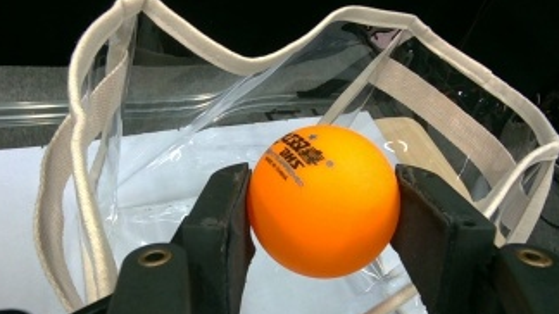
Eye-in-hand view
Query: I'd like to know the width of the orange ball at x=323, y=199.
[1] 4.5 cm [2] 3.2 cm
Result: 2
